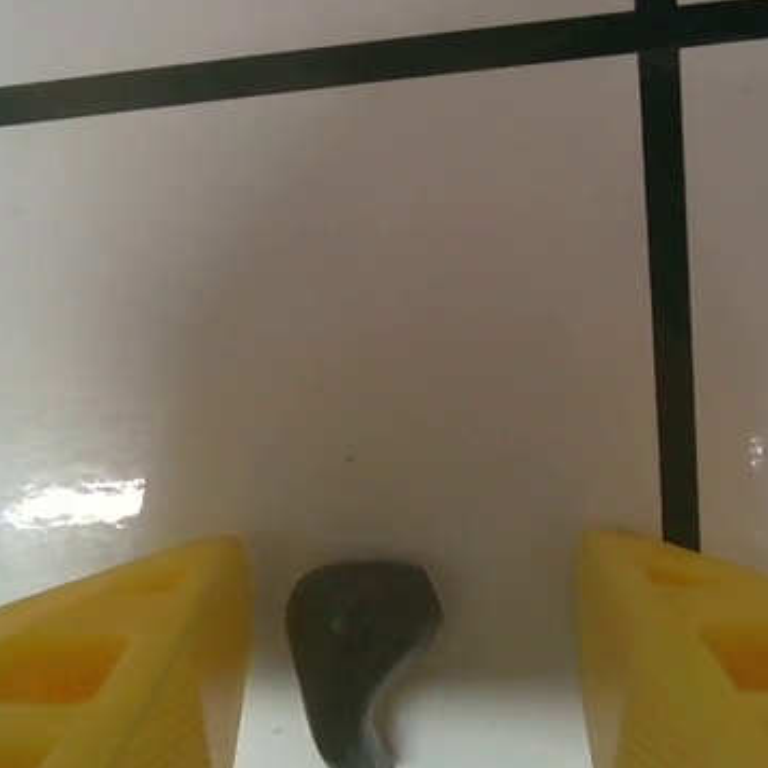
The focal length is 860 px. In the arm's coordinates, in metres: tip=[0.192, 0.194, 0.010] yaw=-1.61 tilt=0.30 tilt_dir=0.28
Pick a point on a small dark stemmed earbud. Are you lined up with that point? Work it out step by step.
Small dark stemmed earbud: pixel (359, 639)
Where the gripper would land: (410, 577)
Offset right in the picture ≈ -0.005 m
Offset up in the picture ≈ -0.005 m
Picture right, in the arm's axes = (cos(yaw), sin(yaw)) = (cos(-1.61), sin(-1.61)) = (-0.039, -0.999)
Picture up, in the arm's axes = (-sin(yaw), cos(yaw)) = (0.999, -0.039)
Move = offset right × picture right + offset up × picture up = -0.005 × (-0.039, -0.999) + (-0.005) × (0.999, -0.039) = (-0.005, 0.005) m
Target = tip + move = (0.192, 0.194) + (-0.005, 0.005) = (0.187, 0.199) m
Distance to move = √((-0.005)² + 0.005²) = 0.007 m
Lined up (within 0.02 m)? 0.007 < 0.02, so yes
